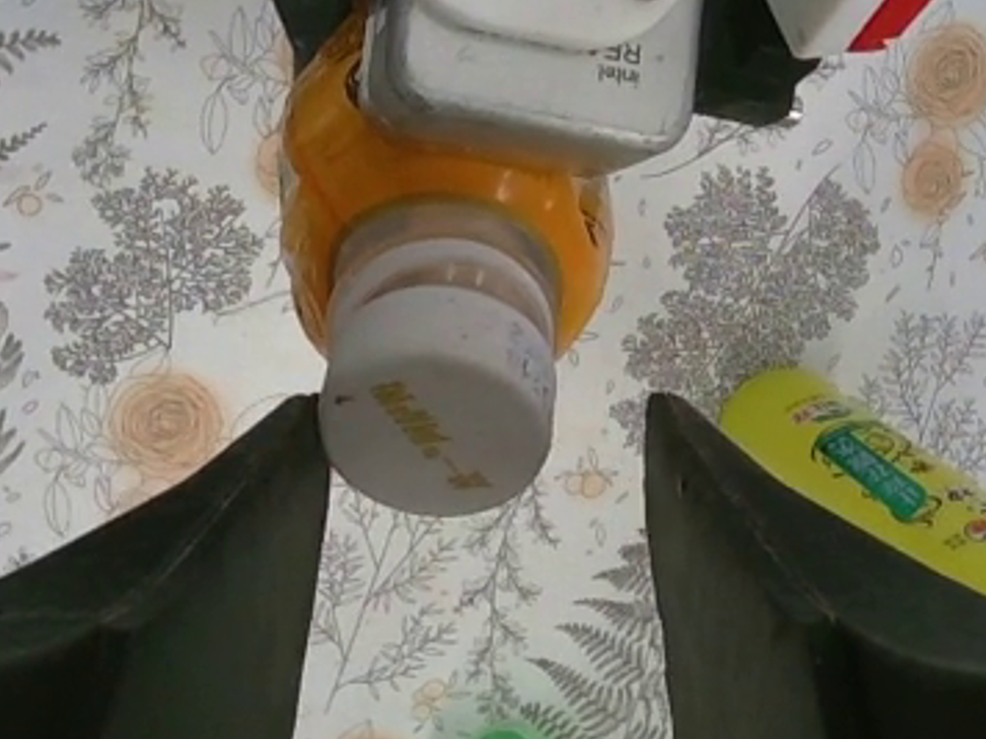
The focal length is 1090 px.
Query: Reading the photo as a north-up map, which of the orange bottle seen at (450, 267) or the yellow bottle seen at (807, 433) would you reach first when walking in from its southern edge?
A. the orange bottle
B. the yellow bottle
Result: B.
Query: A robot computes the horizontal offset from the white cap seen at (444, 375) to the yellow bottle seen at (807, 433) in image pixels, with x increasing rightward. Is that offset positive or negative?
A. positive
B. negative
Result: A.
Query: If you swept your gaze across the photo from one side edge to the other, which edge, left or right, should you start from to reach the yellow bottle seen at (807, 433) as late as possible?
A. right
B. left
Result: B.
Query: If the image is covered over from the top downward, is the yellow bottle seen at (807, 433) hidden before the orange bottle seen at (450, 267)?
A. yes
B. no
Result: B.
